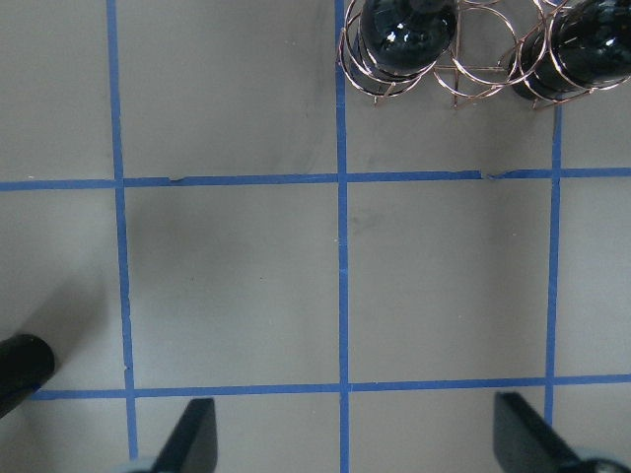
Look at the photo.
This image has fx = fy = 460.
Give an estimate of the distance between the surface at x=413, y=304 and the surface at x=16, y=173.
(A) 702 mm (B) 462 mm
B
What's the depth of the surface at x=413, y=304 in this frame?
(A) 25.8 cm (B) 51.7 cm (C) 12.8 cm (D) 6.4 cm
B
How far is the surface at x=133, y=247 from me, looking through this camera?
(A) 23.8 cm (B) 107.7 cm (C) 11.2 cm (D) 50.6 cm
D
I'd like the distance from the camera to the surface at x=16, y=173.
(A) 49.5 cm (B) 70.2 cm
A
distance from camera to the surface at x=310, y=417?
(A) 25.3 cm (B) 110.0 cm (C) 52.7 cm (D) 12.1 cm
C
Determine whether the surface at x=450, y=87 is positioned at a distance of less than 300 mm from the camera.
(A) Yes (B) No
B
